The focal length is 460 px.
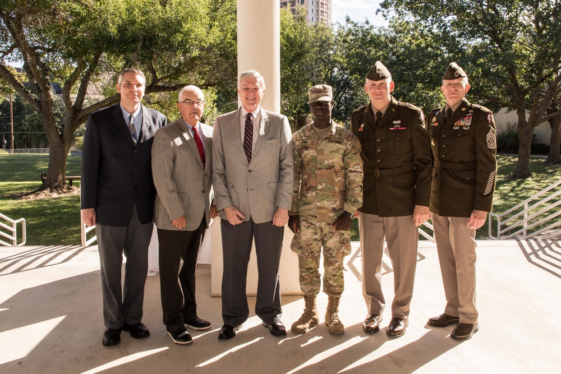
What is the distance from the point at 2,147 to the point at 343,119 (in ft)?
167

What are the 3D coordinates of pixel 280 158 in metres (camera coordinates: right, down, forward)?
(0.00, -0.22, 3.58)

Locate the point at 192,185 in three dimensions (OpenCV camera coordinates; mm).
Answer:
(-673, -9, 3512)

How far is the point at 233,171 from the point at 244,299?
3.44 ft

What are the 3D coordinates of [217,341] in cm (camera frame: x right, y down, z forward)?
(-49, 120, 356)

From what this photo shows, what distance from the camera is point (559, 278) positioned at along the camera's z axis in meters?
5.08

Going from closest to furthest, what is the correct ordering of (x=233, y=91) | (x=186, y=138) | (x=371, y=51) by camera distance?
(x=186, y=138) → (x=233, y=91) → (x=371, y=51)

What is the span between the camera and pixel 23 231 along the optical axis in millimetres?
7887

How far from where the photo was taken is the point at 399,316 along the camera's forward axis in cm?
374

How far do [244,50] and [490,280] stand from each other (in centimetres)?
356

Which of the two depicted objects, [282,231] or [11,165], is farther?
[11,165]

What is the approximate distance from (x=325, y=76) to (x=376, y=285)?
28722mm

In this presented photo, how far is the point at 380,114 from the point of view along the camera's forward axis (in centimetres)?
374

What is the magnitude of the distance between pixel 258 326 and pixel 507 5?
58.8ft

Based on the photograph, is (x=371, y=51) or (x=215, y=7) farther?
(x=371, y=51)

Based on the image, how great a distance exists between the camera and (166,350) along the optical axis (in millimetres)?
3426

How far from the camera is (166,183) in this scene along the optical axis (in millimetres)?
3385

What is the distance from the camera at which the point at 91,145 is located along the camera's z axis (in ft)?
11.1

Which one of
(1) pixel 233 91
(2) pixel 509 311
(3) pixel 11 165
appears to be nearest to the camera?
(2) pixel 509 311

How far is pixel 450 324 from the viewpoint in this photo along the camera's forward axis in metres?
3.83

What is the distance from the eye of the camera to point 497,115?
36.9 meters

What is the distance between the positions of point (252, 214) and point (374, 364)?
1.39 meters

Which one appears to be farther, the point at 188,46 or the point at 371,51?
the point at 371,51
